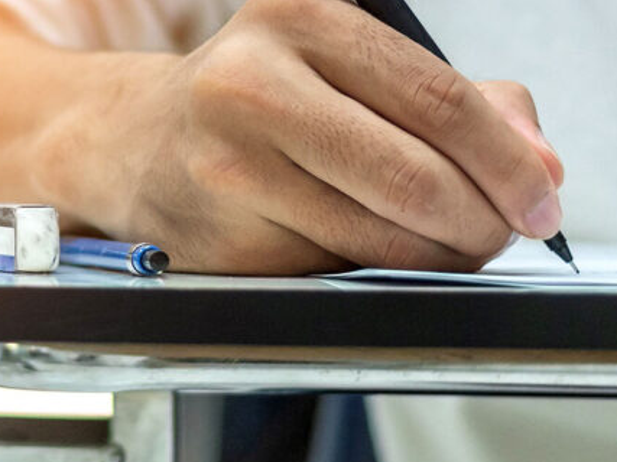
> quick check: point (327,83) or point (415,312) closer to cam?
point (415,312)
> What distance separates the blue pen at (113,256) from the camera, in millimeters? Roughly is fine. Just the number.
388
> Which is farther away in this picture, point (405,296) or the eraser at (18,237)?
eraser at (18,237)
> From the camera, how far is point (334,334), in millimeters? Roughly is fine. Just the number.
310
> Measure how far point (415,312) and the blue pen at (113,256) are from each other. Measure in millimeters. Roughly is fine. Just the number.
101
